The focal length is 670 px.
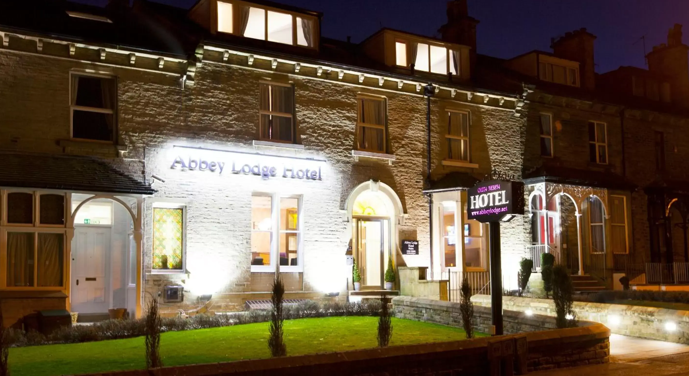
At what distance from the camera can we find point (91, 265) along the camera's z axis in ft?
58.7

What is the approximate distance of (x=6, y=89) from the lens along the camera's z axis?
15862 millimetres

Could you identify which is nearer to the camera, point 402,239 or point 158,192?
point 158,192

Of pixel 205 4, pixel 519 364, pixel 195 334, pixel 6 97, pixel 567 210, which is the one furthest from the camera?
pixel 567 210

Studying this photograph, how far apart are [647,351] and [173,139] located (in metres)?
12.2

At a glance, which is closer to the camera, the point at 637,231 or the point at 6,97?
the point at 6,97

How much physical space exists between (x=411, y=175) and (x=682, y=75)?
17.9 metres

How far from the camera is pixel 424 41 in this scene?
2313 centimetres

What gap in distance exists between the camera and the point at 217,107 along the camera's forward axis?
18503 millimetres

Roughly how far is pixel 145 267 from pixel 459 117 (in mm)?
11619

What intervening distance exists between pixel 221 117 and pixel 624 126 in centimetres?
1681

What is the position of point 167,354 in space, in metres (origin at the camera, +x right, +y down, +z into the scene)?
(-2.79, 2.62, 10.60)

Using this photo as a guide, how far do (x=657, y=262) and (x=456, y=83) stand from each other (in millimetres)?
11574

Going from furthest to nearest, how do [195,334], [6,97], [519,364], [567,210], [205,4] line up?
1. [567,210]
2. [205,4]
3. [6,97]
4. [195,334]
5. [519,364]

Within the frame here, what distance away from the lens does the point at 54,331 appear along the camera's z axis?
44.0 feet

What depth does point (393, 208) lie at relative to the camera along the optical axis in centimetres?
2130

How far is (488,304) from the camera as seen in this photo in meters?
18.3

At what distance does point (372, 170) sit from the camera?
2094 centimetres

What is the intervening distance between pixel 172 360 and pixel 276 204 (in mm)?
9497

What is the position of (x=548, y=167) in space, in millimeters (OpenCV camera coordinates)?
(7476, -764, 24729)

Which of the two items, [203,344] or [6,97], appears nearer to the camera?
[203,344]

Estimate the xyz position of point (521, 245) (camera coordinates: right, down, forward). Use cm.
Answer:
(614, 198, 2338)

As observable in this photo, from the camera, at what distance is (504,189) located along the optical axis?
10.9 meters
